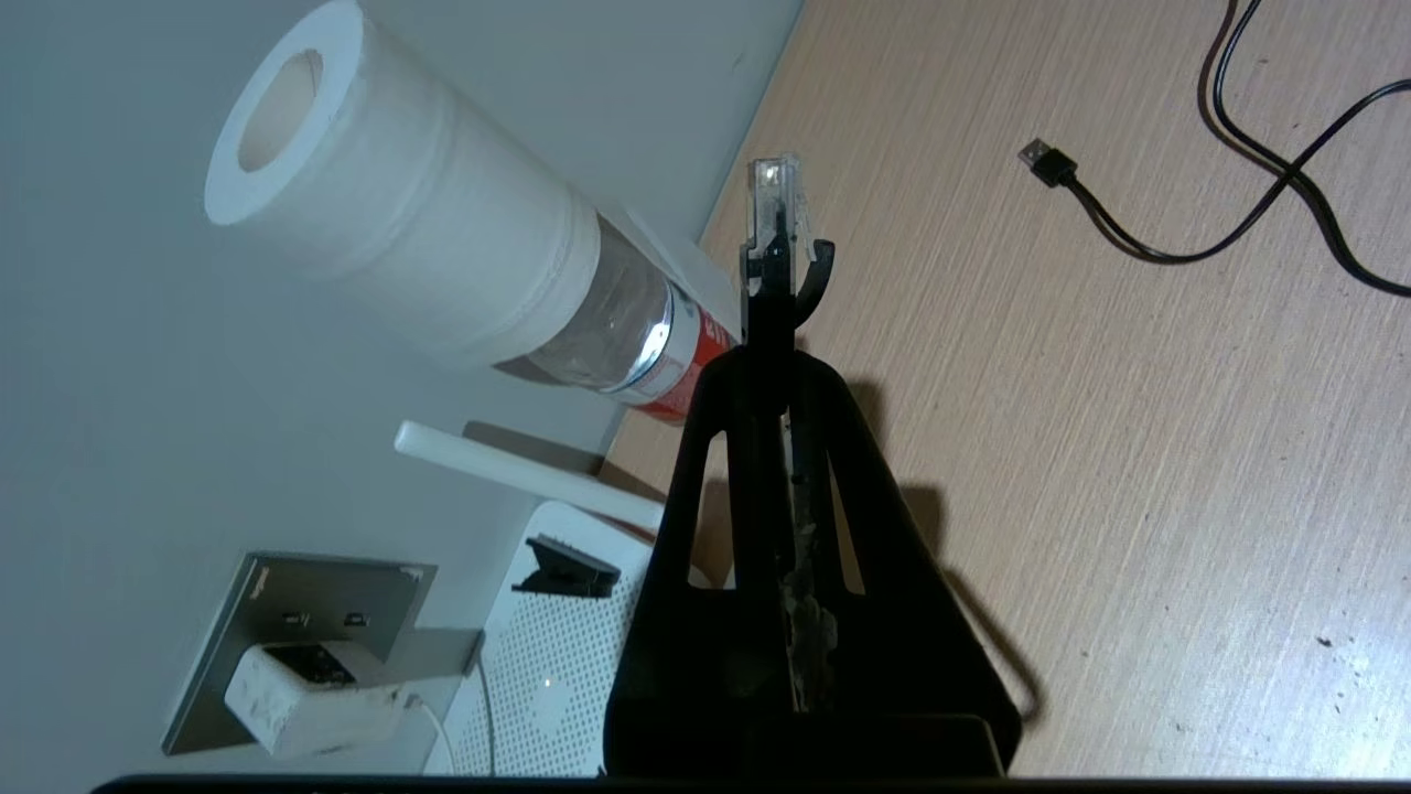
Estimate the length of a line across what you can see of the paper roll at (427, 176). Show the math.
True span ≈ 7.1 cm
Opposite edges: (337, 282), (481, 114)
Span in the image = √((481 - 337)² + (282 - 114)²) = 221 px
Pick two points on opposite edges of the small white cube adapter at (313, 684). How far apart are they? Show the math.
True span ≈ 5.0 cm
Opposite edges: (309, 642), (321, 752)
Span in the image = √((321 - 309)² + (752 - 642)²) = 111 px
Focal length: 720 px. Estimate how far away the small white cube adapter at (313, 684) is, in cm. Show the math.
Depth = focal length · true span / span in the image = 720 · 5.0 / 111 = 32.4 cm
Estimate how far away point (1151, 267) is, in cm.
35.1
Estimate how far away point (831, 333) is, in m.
0.431
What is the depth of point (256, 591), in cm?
31.5
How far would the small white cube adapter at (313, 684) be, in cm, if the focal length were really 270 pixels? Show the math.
Depth = focal length · true span / span in the image = 270 · 5.0 / 111 = 12.2 cm
